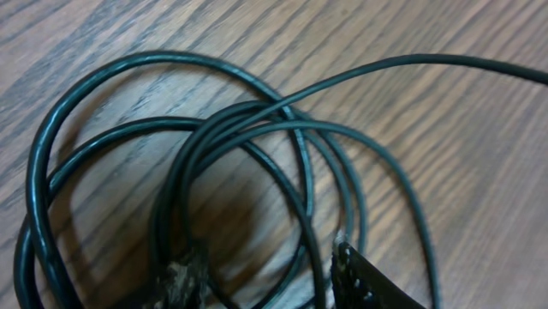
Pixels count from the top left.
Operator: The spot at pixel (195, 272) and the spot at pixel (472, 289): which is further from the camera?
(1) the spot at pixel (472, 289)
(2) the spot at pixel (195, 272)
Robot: (1)
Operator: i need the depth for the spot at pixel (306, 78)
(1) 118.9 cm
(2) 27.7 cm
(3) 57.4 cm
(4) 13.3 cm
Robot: (4)
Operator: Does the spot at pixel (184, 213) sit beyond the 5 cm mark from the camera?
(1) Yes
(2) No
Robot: (1)
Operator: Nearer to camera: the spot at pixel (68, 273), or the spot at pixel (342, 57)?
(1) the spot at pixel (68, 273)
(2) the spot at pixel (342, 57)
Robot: (1)
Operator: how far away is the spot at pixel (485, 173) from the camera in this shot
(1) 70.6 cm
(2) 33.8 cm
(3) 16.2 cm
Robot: (3)
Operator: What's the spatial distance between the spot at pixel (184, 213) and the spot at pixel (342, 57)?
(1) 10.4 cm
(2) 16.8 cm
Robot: (1)
